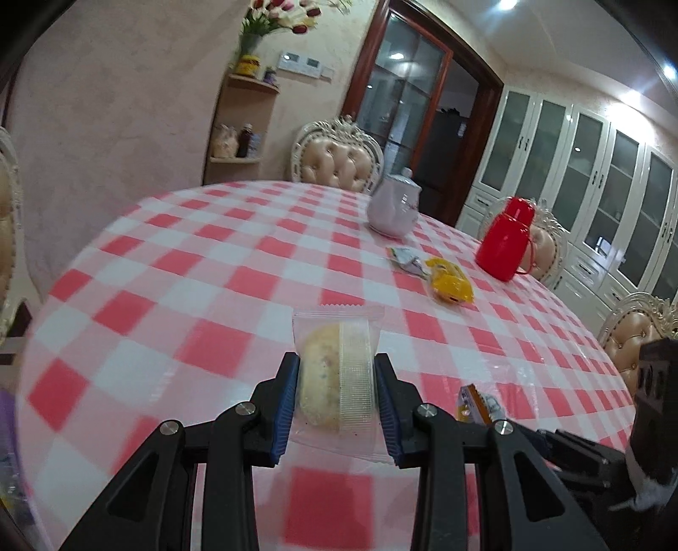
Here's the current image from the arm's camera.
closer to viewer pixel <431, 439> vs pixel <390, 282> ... Pixel <431, 439>.
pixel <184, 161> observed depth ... 747 mm.
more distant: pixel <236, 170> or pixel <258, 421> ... Pixel <236, 170>.
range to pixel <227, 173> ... 990 mm.
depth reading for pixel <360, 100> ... 1253 mm.
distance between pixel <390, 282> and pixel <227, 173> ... 959 mm.
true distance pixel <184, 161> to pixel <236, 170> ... 306 mm.
